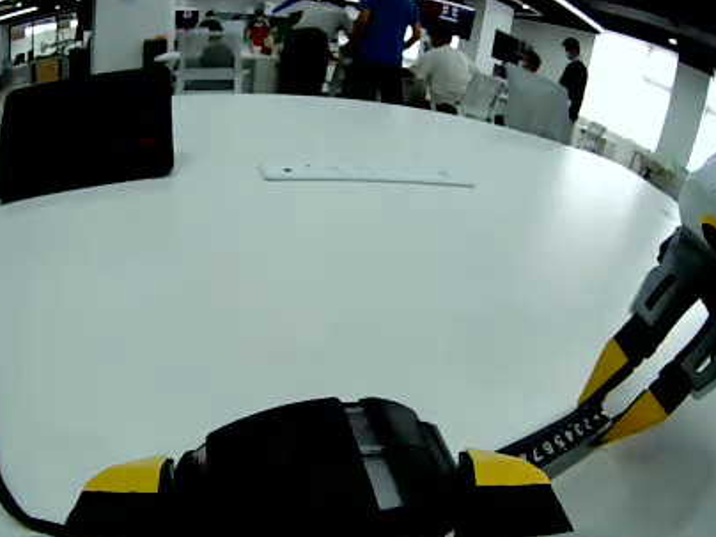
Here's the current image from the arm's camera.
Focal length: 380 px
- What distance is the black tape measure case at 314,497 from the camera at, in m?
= 0.067
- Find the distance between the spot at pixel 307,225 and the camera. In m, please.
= 0.329
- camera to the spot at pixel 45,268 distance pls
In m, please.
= 0.215
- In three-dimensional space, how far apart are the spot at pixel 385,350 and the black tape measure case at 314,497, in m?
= 0.156
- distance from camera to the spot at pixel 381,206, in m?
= 0.392
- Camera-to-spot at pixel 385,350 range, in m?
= 0.220
